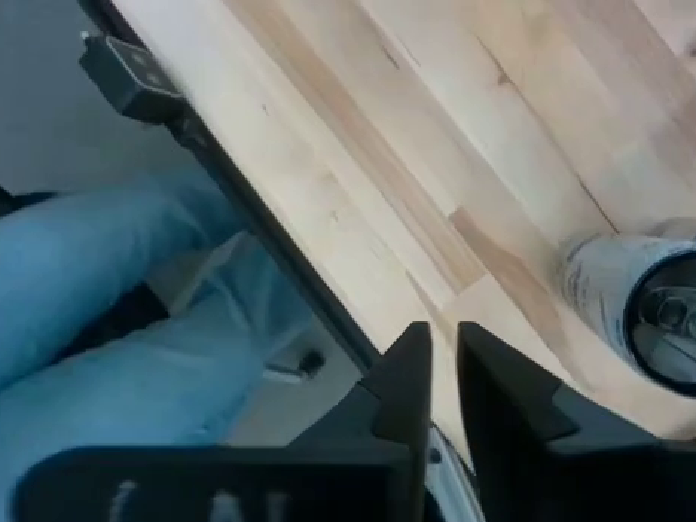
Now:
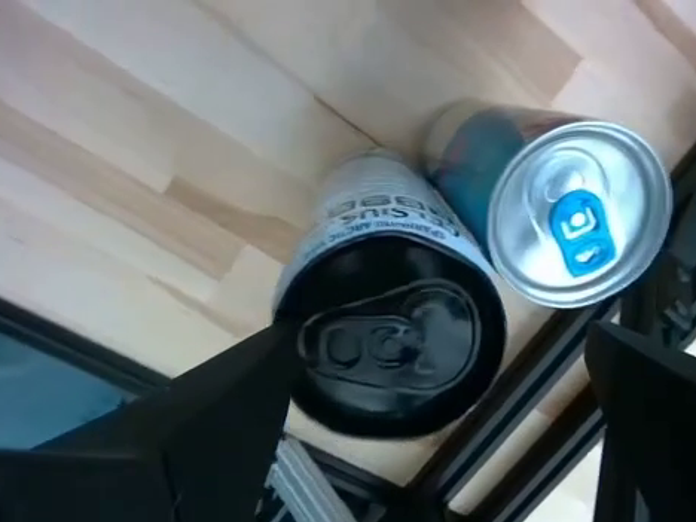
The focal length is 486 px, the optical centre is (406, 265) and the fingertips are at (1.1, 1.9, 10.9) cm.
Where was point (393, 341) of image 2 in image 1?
out of view
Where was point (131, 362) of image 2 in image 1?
[365, 337]
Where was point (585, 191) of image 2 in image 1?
out of view
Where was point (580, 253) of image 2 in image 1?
out of view
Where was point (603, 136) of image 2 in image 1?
out of view
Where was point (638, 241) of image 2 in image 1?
out of view
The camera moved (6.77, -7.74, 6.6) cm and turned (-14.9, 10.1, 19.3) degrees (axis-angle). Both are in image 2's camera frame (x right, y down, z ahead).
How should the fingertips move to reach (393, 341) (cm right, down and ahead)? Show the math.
In image 1: out of view, so can't triangulate
Estimated depth ≈ 11.3 cm
Right of the camera = (x - centre x) × depth / focal length = (393 - 406) × 11.3 / 486 = -0.3 cm
Down from the camera = (y - centre y) × depth / focal length = (341 - 265) × 11.3 / 486 = 1.8 cm
Offset = (right, down, depth) - fingertips = (-0.3, 1.8, 11.3) - (1.1, 1.9, 10.9) = (-1.4, -0.1, 0.4) cm
Is that point where the fingertips would close? yes
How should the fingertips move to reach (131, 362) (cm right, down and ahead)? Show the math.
In image 1: (365, 337)
Lens distortion: small
With the camera's turn undone = (365, 337) rotated by (14.9, -10.1, -19.3) degrees = (284, 237)
Shift in x = 284 - 131 = 153 px
Pixels from centre = 284 - 406 = -122 px
Depth = (focal length × move right - pixels from centre × move ahead) / shift = (486 × 6.77 - (-122) × 6.6) / 153 = (3290.22 - (-805.2)) / 153 = 4095.42 / 153 = 26.8 cm
Right of the camera = (x - centre x) × depth / focal length = (131 - 406) × 26.8 / 486 = -15.2 cm
Down from the camera = (y - centre y) × depth / focal length = (362 - 265) × 26.8 / 486 = 5.3 cm
Offset = (right, down, depth) - fingertips = (-15.2, 5.3, 26.8) - (1.1, 1.9, 10.9) = (-16.3, 3.4, 15.9) cm
Is that point where the fingertips would close? no
